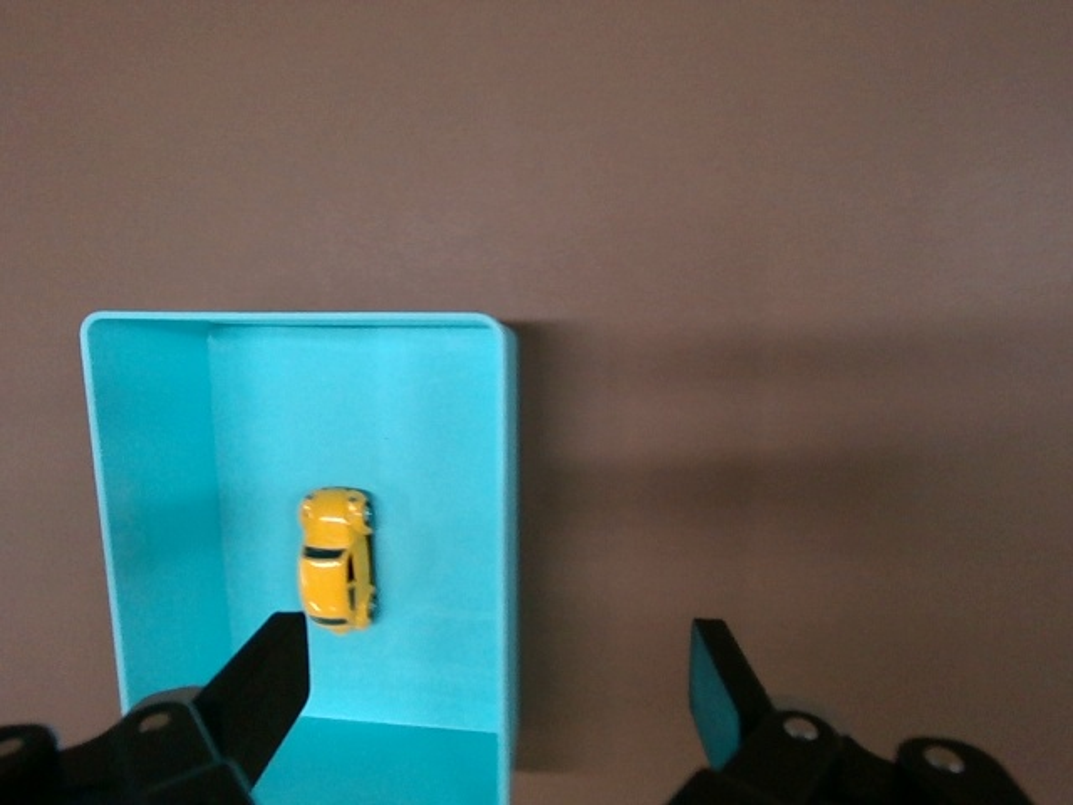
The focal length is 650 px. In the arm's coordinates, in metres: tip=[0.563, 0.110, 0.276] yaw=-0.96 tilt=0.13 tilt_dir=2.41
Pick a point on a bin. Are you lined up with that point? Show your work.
Bin: pixel (151, 503)
Spot straight below the gripper: (577, 453)
Offset right in the picture ~ -0.274 m
Offset up in the picture ~ -0.025 m
Picture right, in the arm's axes = (cos(yaw), sin(yaw)) = (cos(-0.96), sin(-0.96)) = (0.574, -0.819)
Picture up, in the arm's axes = (-sin(yaw), cos(yaw)) = (0.819, 0.574)
Move = offset right * picture right + offset up * picture up = -0.274 * (0.574, -0.819) + (-0.025) * (0.819, 0.574) = (-0.178, 0.210) m
New position = tip + move = (0.563, 0.110) + (-0.178, 0.210) = (0.385, 0.320) m
Length of the move = sqrt((-0.178)**2 + 0.210**2) = 0.275 m
Lined up (within 0.02 m)? 0.275 >= 0.02, so no
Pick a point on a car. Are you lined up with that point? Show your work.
Car: pixel (336, 557)
Spot straight below the gripper: (577, 453)
Offset right in the picture ~ -0.164 m
Offset up in the picture ~ -0.068 m
Picture right, in the arm's axes = (cos(yaw), sin(yaw)) = (cos(-0.96), sin(-0.96)) = (0.574, -0.819)
Picture up, in the arm's axes = (-sin(yaw), cos(yaw)) = (0.819, 0.574)
Move = offset right * picture right + offset up * picture up = -0.164 * (0.574, -0.819) + (-0.068) * (0.819, 0.574) = (-0.150, 0.095) m
New position = tip + move = (0.563, 0.110) + (-0.150, 0.095) = (0.413, 0.205) m
Length of the move = sqrt((-0.150)**2 + 0.095**2) = 0.178 m
Lined up (within 0.02 m)? 0.178 >= 0.02, so no
